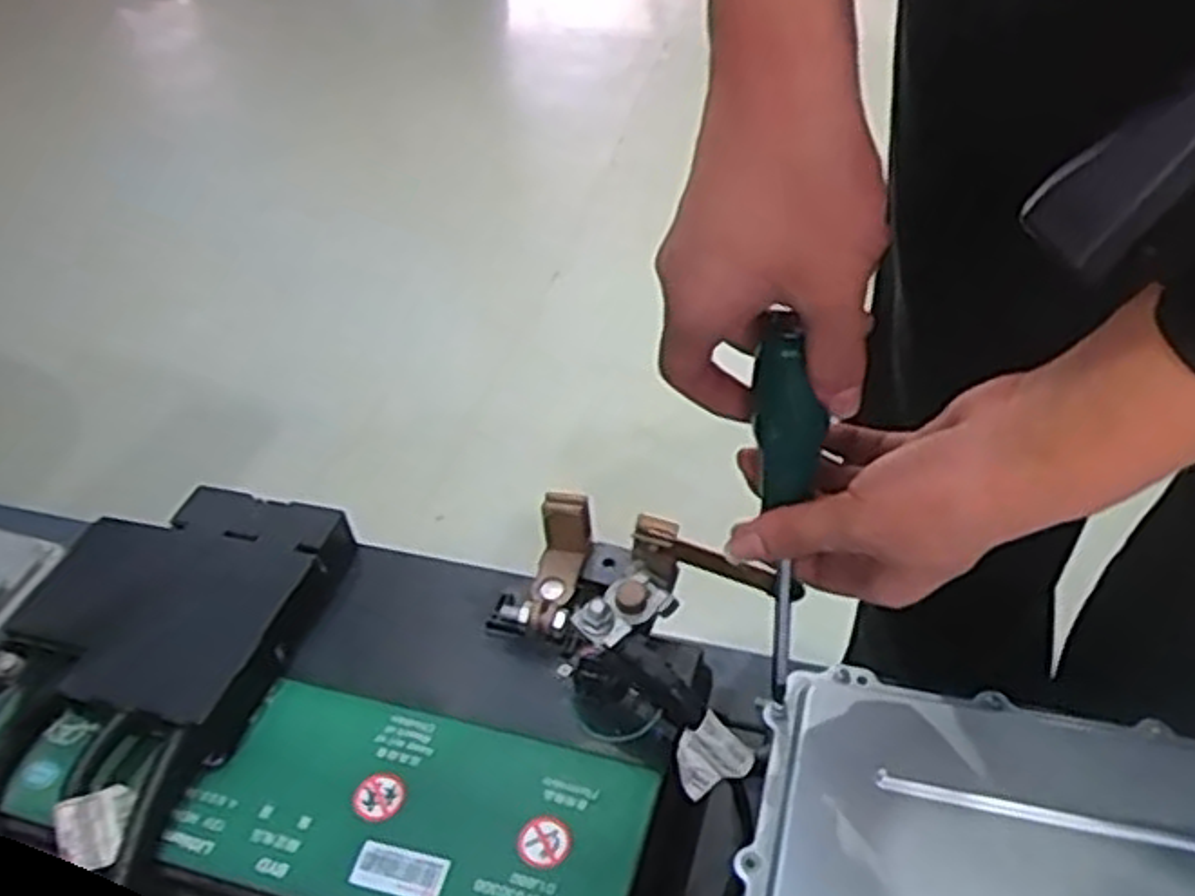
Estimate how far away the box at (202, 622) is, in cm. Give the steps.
Opposite edges: (15, 613), (321, 611)
Actual span: about 16.8 cm
Span in the image = sqrt((321 - 15)^2 + (613 - 611)^2) = 306 px
Focal length: about 1030 px
Distance from the camera = focal length * actual span / span in the image = 1030 * 16.8 / 306 = 56.5 cm
